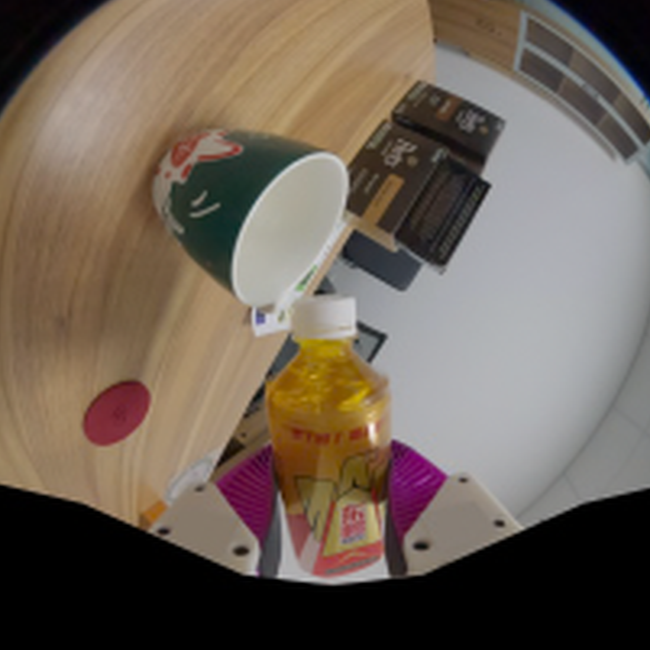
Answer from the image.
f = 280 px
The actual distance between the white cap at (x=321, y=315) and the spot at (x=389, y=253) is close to 121.3 cm.
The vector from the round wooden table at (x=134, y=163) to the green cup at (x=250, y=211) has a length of 9.6 cm.
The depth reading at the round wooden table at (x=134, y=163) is 11.2 cm.
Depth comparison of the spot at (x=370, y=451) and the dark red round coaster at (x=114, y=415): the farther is the dark red round coaster at (x=114, y=415).
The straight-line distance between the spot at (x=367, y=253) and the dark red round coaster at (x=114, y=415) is 118.6 cm.
